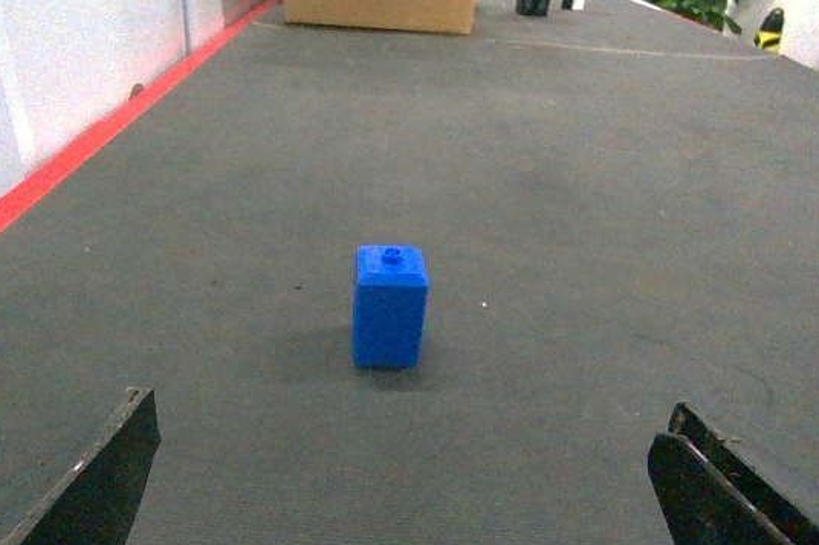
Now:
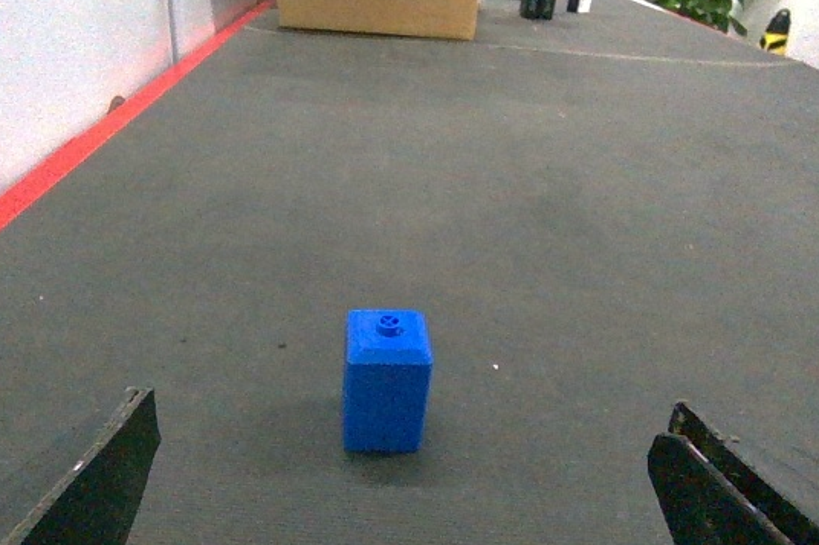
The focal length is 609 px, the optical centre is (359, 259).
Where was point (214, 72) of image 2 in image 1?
[226, 63]
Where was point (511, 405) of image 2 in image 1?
[496, 333]
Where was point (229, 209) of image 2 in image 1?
[247, 180]
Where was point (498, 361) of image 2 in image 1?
[486, 300]
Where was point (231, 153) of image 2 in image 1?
[246, 133]
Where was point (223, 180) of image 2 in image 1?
[240, 156]
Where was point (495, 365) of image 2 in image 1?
[484, 303]
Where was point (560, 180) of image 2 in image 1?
[547, 158]
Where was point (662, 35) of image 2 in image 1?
[652, 31]
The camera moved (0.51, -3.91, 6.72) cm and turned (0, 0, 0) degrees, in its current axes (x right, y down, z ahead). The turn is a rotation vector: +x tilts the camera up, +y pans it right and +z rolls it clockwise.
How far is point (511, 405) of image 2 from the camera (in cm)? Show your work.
Same point in image 1: (496, 333)
Lens distortion: small
With the camera's turn undone = (496, 333) rotated by (0, 0, 0) degrees = (496, 333)
Shift in y = 333 - 405 = -72 px
Pixels from centre = 333 - 259 = 74 px
Depth = (focal length * move down - pixels from centre * move ahead) / shift = (609 * (-3.91) - 74 * 6.72) / (-72) = (-2381.19 - 497.28) / (-72) = -2878.47 / (-72) = 40.0 cm
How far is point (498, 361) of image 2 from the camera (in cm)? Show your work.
Same point in image 1: (486, 300)
Lens distortion: small
With the camera's turn undone = (486, 300) rotated by (0, 0, 0) degrees = (486, 300)
Shift in y = 300 - 361 = -61 px
Pixels from centre = 300 - 259 = 41 px
Depth = (focal length * move down - pixels from centre * move ahead) / shift = (609 * (-3.91) - 41 * 6.72) / (-61) = (-2381.19 - 275.52) / (-61) = -2656.71 / (-61) = 43.6 cm
